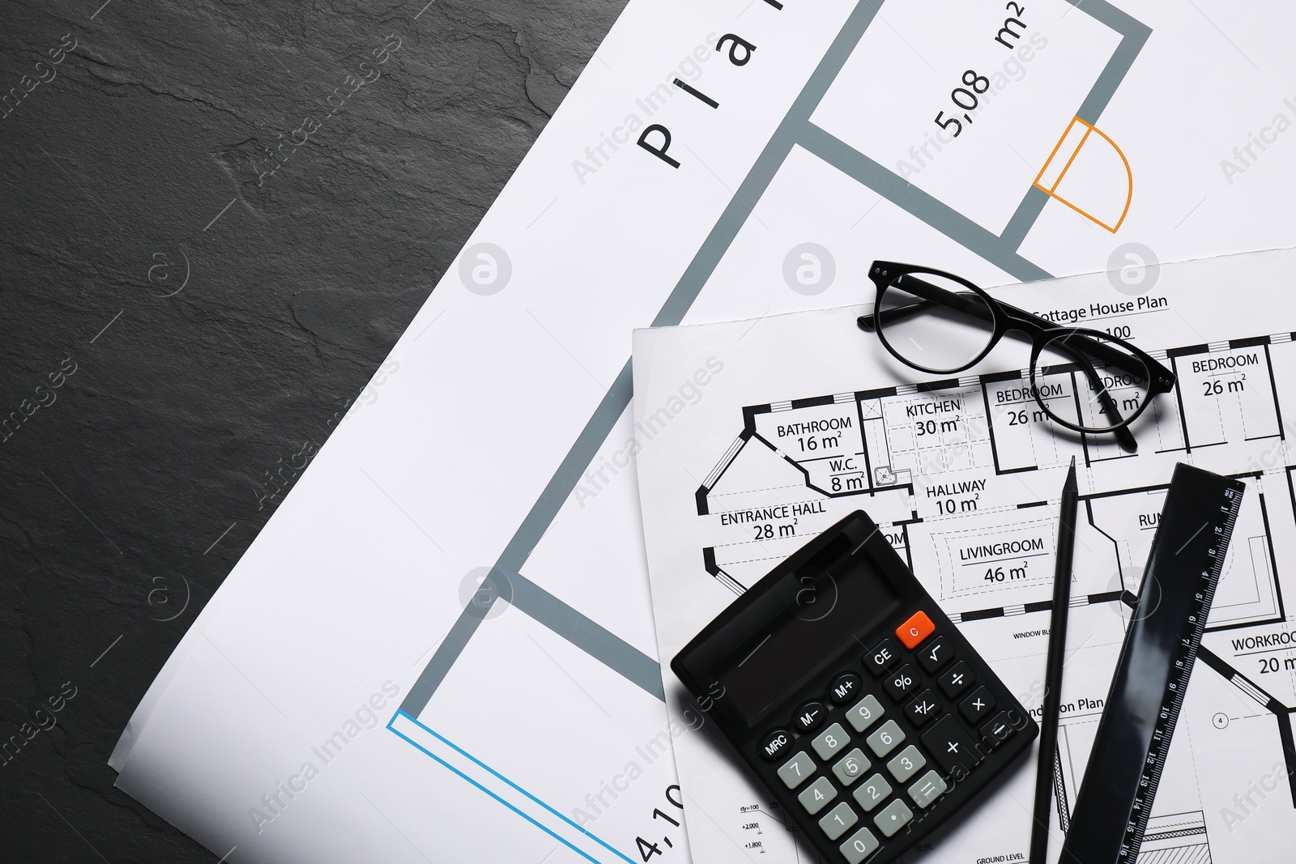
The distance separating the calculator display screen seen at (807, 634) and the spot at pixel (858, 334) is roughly 13.2cm.
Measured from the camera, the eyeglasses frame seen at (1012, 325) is 38.9cm away.
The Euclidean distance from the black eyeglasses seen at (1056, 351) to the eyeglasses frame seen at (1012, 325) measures 2.4cm.
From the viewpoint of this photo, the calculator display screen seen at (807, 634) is 37.7cm away.
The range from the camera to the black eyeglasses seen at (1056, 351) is 39.5cm.
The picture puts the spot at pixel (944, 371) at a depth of 39.2cm.
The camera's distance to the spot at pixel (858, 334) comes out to 39.9cm.
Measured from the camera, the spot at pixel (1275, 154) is 39.9cm away.
